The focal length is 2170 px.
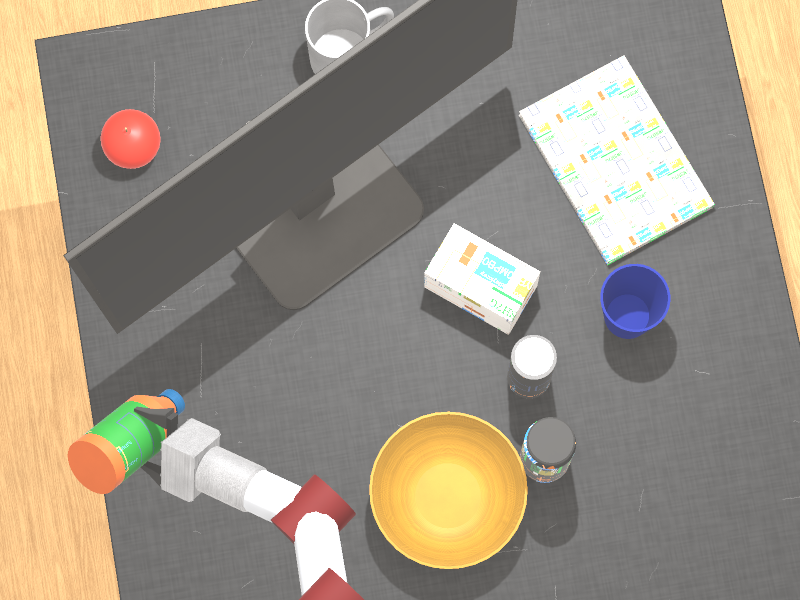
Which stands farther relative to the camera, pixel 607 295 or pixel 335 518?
pixel 607 295

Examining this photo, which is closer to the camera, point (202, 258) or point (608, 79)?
point (202, 258)

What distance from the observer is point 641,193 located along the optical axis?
267.5 centimetres

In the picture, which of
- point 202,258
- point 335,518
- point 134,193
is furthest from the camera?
point 134,193

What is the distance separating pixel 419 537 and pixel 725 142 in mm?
626

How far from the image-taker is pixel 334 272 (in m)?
2.66

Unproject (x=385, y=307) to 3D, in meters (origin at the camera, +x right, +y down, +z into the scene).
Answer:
(-0.018, 0.009, 2.664)

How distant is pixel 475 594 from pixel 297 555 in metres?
0.51

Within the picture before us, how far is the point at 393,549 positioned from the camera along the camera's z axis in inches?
102.30

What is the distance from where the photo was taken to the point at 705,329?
2.65m

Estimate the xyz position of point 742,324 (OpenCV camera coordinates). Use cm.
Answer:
(42.0, 3.0, 265.4)

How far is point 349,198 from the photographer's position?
2684mm

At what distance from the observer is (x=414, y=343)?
265.3cm

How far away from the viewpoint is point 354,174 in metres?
2.69

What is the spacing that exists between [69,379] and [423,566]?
1.00 meters

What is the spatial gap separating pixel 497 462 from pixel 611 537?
0.16 m

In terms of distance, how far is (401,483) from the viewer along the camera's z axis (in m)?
2.60
